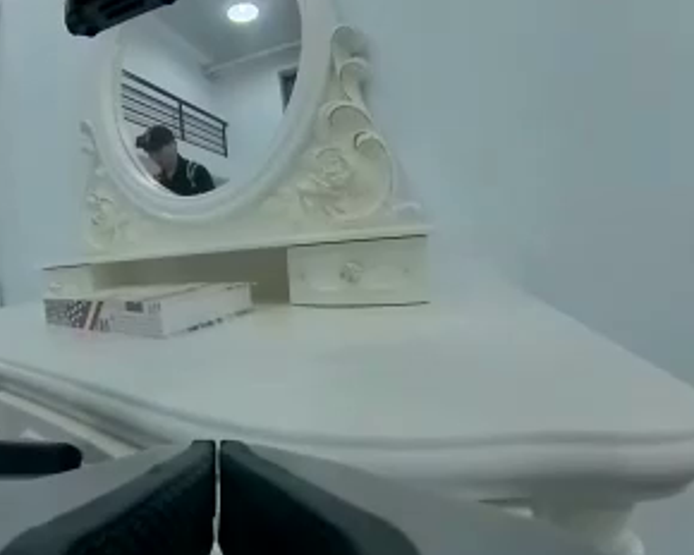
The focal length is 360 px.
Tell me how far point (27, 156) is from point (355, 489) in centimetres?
113.2

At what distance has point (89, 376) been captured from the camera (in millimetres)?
195

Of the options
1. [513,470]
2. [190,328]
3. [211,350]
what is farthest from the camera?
[190,328]

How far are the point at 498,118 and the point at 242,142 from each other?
0.416m

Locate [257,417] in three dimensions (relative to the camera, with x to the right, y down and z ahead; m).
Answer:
(-0.039, 0.066, 0.159)

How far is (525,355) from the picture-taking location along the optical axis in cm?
23.6

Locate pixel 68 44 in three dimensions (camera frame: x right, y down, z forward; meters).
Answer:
(-0.682, -0.637, 0.650)

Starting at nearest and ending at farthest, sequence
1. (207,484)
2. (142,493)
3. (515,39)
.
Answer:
1. (142,493)
2. (207,484)
3. (515,39)

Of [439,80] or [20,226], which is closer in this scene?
[439,80]

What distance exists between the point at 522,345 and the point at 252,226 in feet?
1.444

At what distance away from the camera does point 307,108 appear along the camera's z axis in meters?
0.535

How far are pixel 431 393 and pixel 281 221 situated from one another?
43.2cm

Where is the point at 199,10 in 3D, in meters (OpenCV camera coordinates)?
(-0.260, -0.551, 0.590)

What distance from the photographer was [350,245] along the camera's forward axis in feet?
1.400

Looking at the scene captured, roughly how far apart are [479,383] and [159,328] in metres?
0.262

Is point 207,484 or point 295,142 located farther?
point 295,142

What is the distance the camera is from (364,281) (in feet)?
1.405

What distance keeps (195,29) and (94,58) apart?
26.1 centimetres

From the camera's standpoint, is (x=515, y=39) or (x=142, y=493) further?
(x=515, y=39)

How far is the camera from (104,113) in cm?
61.1

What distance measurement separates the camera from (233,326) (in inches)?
14.11

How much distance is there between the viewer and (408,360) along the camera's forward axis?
0.242 meters

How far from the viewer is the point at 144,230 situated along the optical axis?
24.14 inches
